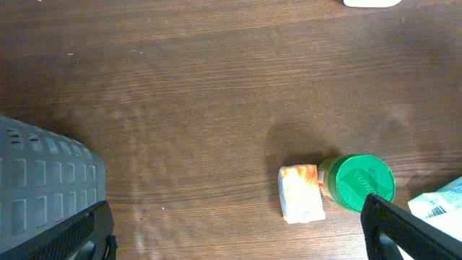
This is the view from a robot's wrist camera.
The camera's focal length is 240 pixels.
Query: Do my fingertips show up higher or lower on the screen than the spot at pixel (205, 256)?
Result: Higher.
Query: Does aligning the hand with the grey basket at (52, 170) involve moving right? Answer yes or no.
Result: No.
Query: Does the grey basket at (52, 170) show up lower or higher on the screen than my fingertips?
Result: Higher.
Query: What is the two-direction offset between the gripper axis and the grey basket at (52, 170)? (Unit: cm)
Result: 18.5 cm left / 7.1 cm down.
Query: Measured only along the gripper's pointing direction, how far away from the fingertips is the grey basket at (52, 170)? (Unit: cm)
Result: About 12.6 cm.
